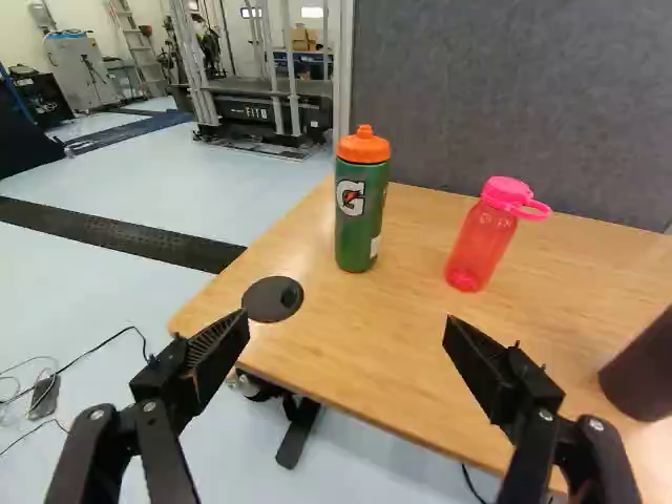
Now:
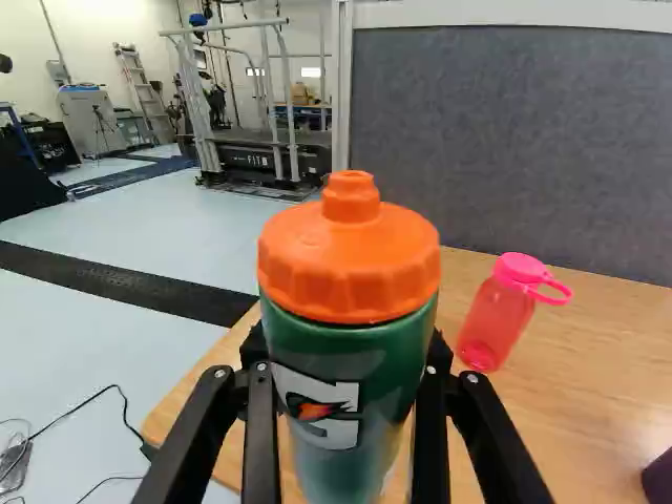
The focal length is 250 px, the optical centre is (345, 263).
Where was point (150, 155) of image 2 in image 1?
[144, 109]
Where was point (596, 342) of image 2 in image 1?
[576, 273]
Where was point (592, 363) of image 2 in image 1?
[568, 289]
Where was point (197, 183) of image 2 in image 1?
[195, 138]
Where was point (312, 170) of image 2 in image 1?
[314, 124]
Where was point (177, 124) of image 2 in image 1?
[170, 74]
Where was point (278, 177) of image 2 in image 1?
[279, 132]
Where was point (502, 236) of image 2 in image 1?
hidden
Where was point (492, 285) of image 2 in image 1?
[479, 207]
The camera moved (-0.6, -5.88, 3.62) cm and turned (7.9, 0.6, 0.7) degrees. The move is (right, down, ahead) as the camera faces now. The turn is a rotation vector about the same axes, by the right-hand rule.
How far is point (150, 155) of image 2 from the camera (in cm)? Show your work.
Match in image 1: (144, 109)
Lens distortion: small
With the camera's turn undone = (144, 109) rotated by (-7.9, -0.6, -0.7) degrees = (152, 154)
Shift in x = 152 - 150 = 2 px, too small to triangulate
Estimated depth: about 488.8 cm
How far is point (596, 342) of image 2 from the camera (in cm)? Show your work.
Match in image 1: (576, 273)
Lens distortion: too large to triangulate
Estimated depth: about 41.1 cm
